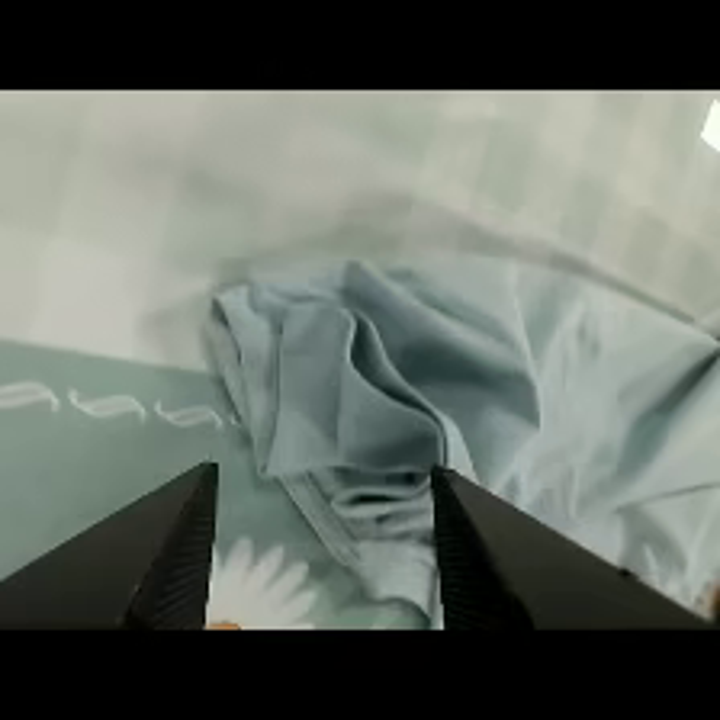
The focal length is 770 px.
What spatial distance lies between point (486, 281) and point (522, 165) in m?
0.065

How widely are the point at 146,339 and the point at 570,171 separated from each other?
0.893 ft

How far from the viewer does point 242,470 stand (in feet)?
1.097

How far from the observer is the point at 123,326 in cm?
28.7

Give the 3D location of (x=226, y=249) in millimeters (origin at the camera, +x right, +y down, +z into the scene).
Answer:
(-43, -49, 309)

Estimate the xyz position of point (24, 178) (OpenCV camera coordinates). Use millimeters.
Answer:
(-103, -64, 255)

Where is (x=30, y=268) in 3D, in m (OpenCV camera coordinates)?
(-0.103, -0.035, 0.262)

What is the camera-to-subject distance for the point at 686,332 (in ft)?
1.845

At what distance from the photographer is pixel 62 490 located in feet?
0.933

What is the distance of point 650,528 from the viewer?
60.0cm

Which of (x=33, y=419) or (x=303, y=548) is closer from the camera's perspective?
(x=33, y=419)

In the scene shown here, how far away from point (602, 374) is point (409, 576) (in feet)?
0.628

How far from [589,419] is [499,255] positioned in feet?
0.503

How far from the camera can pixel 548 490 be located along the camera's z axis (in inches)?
19.43

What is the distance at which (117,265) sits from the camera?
11.07 inches

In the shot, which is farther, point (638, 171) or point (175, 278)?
point (638, 171)

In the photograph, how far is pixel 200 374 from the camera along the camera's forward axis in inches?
12.27

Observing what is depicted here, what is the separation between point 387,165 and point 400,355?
0.298 ft

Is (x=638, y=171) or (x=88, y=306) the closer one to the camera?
(x=88, y=306)

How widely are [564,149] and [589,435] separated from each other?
0.189 m

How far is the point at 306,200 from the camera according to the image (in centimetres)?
32.9
